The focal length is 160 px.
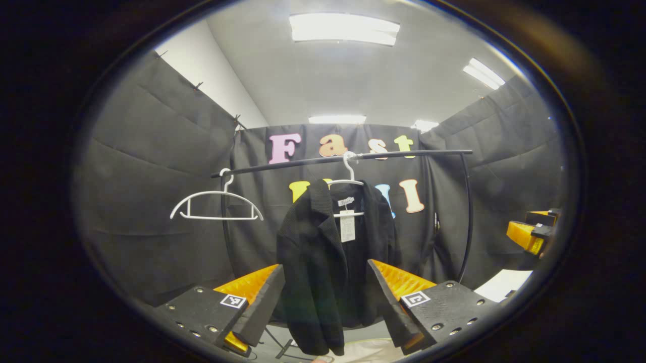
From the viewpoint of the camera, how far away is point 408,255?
1.042 metres

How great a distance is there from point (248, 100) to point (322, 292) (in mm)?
2749

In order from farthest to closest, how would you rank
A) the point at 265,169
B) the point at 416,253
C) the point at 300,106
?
the point at 300,106, the point at 416,253, the point at 265,169

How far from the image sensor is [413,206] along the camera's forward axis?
1139mm

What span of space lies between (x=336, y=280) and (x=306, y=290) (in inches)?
3.30

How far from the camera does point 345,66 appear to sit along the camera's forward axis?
1.759m

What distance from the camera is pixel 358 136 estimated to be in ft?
4.569

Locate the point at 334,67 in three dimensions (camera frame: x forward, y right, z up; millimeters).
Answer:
(1812, 186, 1966)

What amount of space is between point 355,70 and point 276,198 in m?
2.319

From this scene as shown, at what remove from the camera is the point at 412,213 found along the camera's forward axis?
1125mm

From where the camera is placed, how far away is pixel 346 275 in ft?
1.046

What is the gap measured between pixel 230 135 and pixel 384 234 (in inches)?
57.37

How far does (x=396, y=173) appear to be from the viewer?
122.6 centimetres

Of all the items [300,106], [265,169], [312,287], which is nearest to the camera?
[312,287]

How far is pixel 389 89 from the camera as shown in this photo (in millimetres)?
2066

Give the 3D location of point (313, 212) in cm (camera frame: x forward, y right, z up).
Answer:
(32.9, -1.9, -6.7)

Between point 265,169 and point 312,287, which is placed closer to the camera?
point 312,287

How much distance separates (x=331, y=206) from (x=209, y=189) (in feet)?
3.161

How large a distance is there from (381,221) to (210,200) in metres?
1.035

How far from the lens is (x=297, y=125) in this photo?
1398mm

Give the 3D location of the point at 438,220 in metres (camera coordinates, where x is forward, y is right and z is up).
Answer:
(0.988, 0.905, -0.321)

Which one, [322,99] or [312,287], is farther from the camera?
[322,99]

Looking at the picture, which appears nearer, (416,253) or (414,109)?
(416,253)
